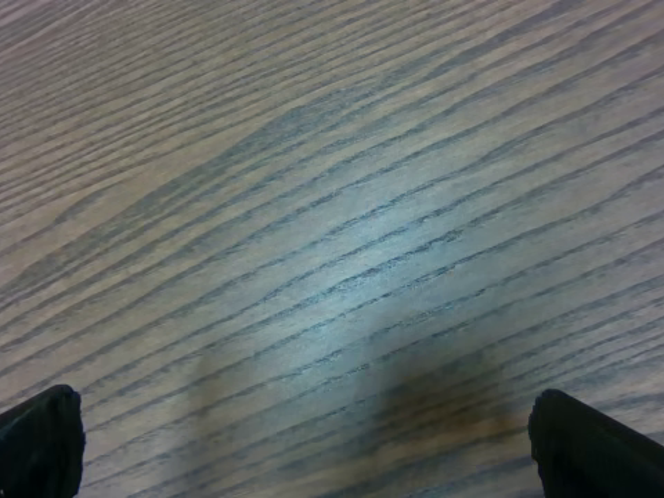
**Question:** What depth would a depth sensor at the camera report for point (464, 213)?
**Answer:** 14.9 cm

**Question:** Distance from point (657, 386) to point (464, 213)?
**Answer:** 7.4 cm

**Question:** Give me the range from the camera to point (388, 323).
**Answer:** 14.5 cm

